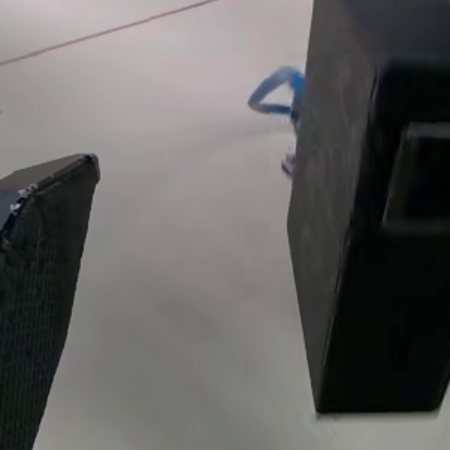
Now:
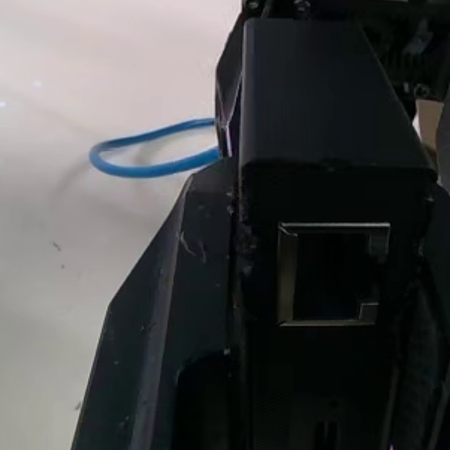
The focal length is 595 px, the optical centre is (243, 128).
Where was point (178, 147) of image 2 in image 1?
hidden
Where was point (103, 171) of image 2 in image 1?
hidden
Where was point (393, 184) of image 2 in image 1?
on the gripper
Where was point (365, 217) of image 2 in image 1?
on the gripper
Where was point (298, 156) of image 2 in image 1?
on the gripper
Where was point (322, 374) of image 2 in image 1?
on the gripper
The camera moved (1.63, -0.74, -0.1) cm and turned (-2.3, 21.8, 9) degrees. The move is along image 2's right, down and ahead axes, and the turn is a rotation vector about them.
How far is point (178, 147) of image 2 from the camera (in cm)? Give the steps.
Match in image 1: hidden, so can't triangulate
Depth by eye ≈ 34.8 cm
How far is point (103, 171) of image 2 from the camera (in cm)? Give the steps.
Match in image 1: hidden, so can't triangulate
Depth by eye ≈ 30.5 cm
